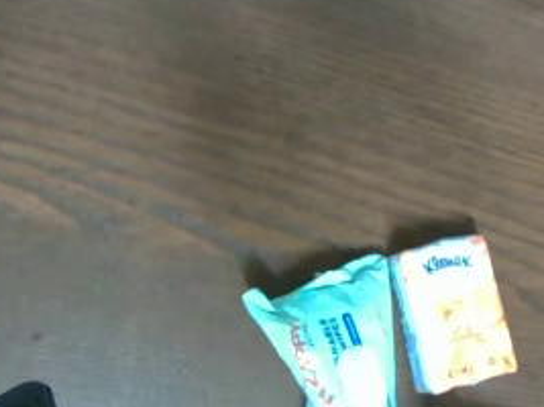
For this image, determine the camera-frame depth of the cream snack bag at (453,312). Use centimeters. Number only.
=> 33.7
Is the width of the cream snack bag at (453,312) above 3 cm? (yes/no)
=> Yes
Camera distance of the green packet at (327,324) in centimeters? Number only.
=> 31.5
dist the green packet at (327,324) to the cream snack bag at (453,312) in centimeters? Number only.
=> 6.6
